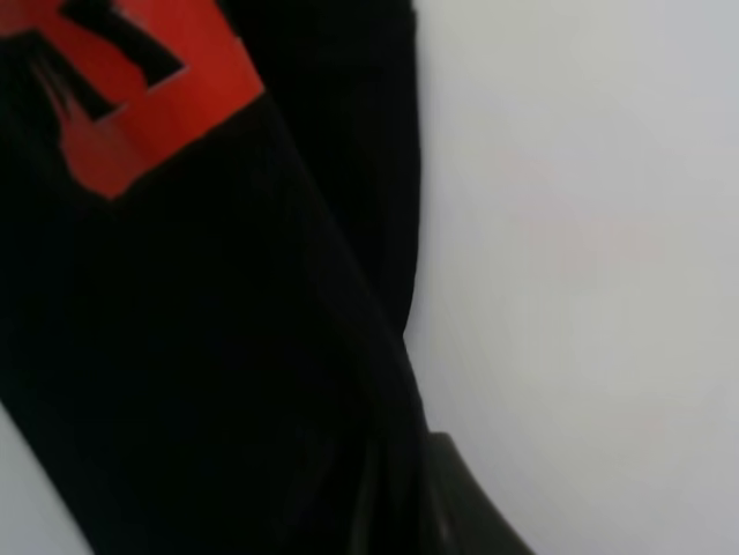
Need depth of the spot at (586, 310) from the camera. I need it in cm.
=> 27.5 centimetres
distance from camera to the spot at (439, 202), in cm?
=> 24.4 centimetres
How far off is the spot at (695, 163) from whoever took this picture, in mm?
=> 269 millimetres
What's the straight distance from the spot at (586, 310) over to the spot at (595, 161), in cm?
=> 5.8 centimetres
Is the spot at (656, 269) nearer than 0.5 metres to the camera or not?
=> Yes
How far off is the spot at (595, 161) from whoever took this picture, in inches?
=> 10.1 inches
